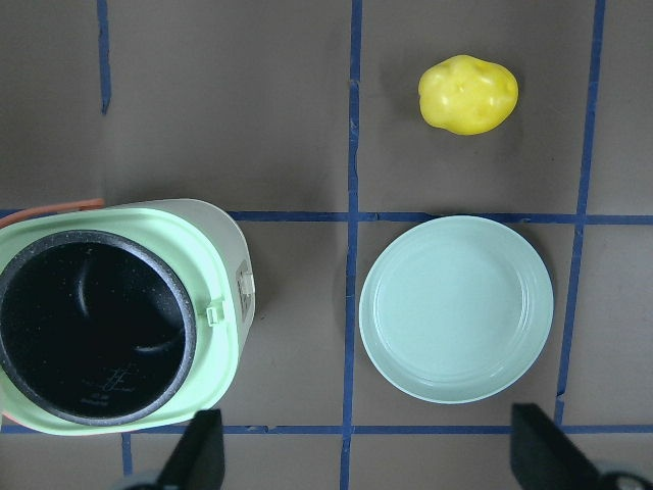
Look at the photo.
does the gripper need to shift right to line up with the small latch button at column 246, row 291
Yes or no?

no

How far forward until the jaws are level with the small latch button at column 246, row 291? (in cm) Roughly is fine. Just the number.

23

